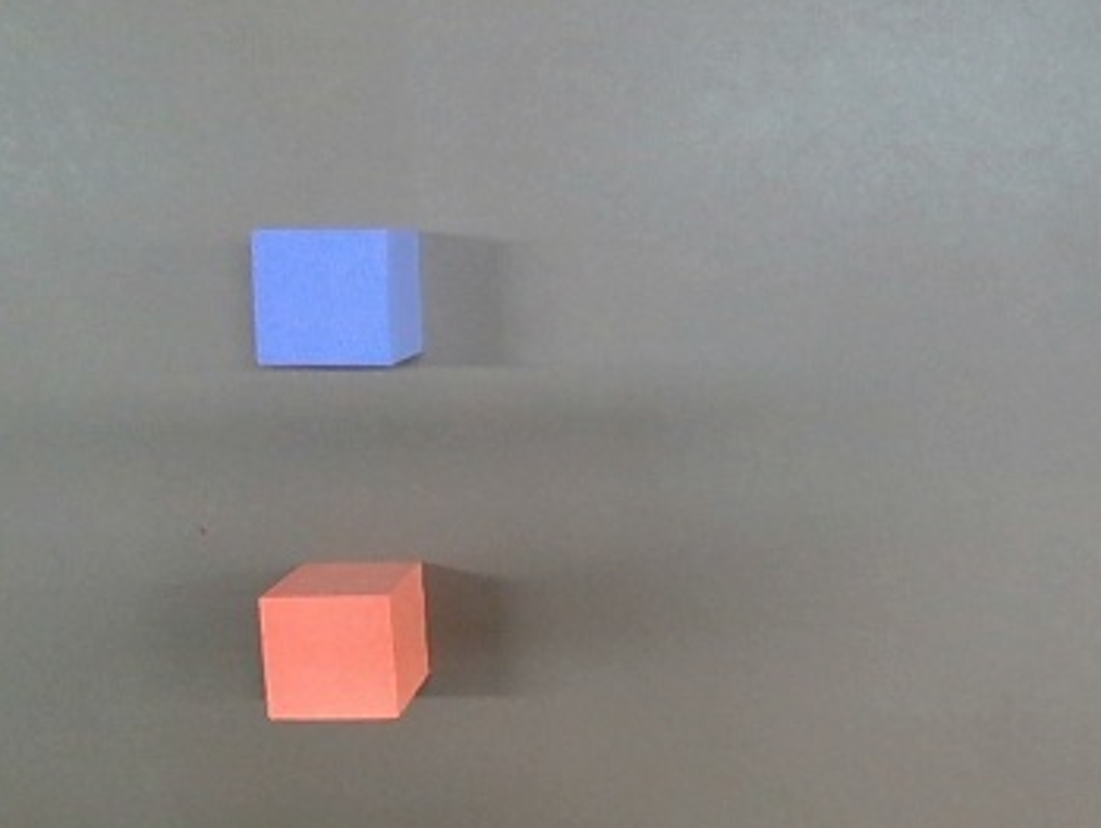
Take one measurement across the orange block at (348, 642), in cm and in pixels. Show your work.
Physical size ~ 8.0 cm
Edges: (259, 642), (429, 642)
Size in the image = 429 - 259 = 170 px
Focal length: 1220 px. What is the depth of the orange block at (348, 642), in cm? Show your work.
Depth = focal length * physical size / size in the image = 1220 * 8.0 / 170 = 57.4 cm
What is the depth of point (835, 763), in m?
0.637
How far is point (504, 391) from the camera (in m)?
0.605
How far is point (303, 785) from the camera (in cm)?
64.4
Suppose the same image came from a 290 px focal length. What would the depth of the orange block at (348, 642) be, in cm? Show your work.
Depth = focal length * physical size / size in the image = 290 * 8.0 / 170 = 13.6 cm
